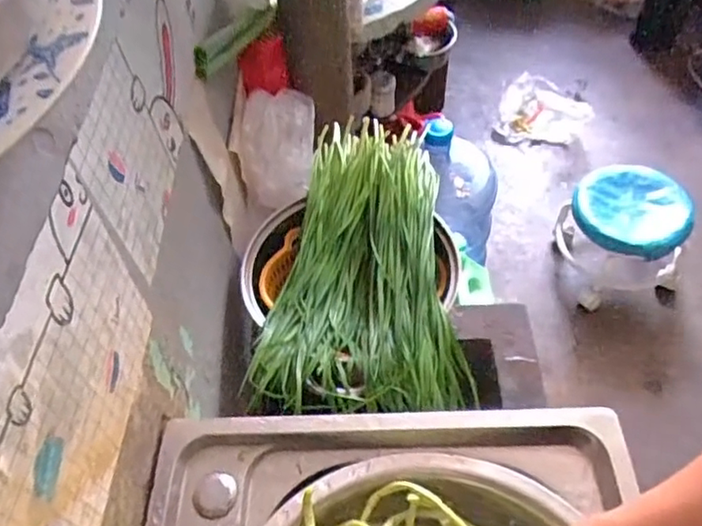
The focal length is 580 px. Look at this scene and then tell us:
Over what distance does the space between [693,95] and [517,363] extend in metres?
1.532

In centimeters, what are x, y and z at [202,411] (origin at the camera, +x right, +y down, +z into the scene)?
(-17.6, 17.6, 69.4)

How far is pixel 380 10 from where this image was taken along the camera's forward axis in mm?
1111

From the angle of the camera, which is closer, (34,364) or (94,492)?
(34,364)

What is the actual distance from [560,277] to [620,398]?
12.95 inches

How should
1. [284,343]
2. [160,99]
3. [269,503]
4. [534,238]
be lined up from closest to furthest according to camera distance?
[269,503], [160,99], [284,343], [534,238]

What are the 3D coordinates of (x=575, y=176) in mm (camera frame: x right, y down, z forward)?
(688, -265, 1788)

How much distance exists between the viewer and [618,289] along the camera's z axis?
144.8cm

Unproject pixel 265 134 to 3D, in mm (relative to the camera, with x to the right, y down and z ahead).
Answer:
(-137, -205, 931)

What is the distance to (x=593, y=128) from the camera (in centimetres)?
180.6

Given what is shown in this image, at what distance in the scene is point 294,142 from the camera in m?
0.919

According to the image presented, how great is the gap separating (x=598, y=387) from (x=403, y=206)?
30.13 inches

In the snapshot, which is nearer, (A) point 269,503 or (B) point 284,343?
(A) point 269,503

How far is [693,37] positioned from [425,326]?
5.838ft

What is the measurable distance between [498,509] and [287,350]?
1.039ft

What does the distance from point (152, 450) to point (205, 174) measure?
34.8cm

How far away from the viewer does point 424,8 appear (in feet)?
4.363

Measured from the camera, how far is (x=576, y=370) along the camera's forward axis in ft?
4.475

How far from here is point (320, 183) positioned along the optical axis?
89.9 cm

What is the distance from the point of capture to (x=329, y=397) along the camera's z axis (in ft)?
2.290

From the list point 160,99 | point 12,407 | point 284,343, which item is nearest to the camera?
point 12,407

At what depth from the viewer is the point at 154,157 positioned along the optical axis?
584mm

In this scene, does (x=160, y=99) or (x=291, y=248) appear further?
(x=291, y=248)
